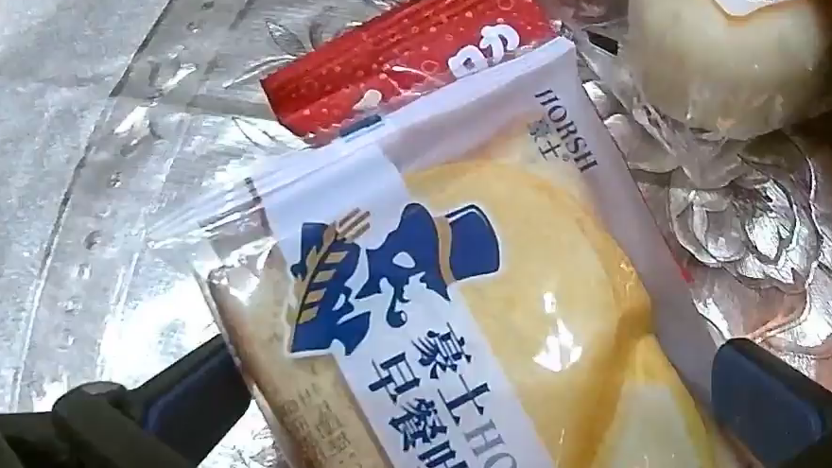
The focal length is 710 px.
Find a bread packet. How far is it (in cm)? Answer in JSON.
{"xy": [452, 297], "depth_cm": 13.1}
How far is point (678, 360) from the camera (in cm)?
13.8
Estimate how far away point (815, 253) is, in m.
0.184
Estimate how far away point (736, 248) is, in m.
0.185
